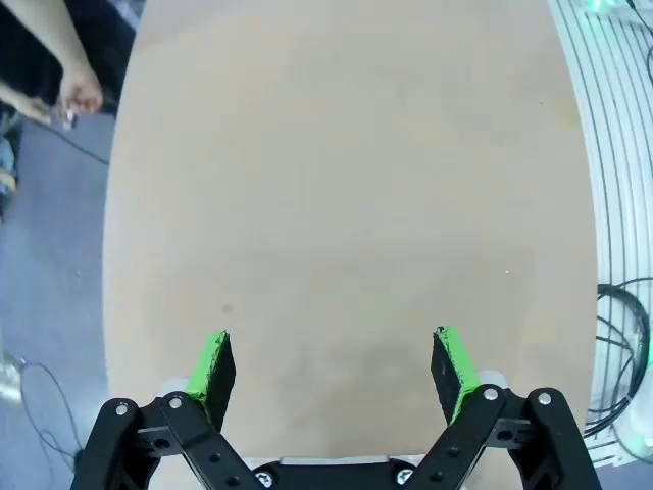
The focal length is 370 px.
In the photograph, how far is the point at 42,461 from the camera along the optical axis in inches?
59.17

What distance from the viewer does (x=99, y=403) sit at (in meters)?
1.42

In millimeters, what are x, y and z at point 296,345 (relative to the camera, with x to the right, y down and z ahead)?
(-31, 100, 377)

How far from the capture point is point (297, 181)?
1.268 feet

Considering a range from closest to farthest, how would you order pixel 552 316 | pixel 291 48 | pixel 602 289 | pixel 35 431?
pixel 552 316 < pixel 291 48 < pixel 602 289 < pixel 35 431

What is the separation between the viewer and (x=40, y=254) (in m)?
1.53

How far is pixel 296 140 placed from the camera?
1.278 feet

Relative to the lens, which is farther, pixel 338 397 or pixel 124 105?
pixel 124 105

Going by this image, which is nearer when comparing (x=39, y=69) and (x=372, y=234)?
(x=372, y=234)

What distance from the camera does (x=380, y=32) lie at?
38.1 centimetres

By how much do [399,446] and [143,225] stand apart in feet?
1.29

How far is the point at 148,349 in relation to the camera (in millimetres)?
409

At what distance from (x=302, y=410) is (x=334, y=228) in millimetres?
198

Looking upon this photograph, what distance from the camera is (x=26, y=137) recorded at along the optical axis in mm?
1616

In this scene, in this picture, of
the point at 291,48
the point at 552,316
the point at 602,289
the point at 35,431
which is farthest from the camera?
the point at 35,431

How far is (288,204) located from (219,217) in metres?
0.08

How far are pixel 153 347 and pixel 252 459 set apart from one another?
0.18 meters

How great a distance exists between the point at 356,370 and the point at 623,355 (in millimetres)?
437

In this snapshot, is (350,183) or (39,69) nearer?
(350,183)

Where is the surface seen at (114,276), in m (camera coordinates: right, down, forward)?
(-0.273, 0.035, 0.423)

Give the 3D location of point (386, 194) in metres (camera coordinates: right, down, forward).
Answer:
(0.061, -0.056, 0.370)

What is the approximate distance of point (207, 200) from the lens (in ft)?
1.32

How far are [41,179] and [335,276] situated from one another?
6.552 ft
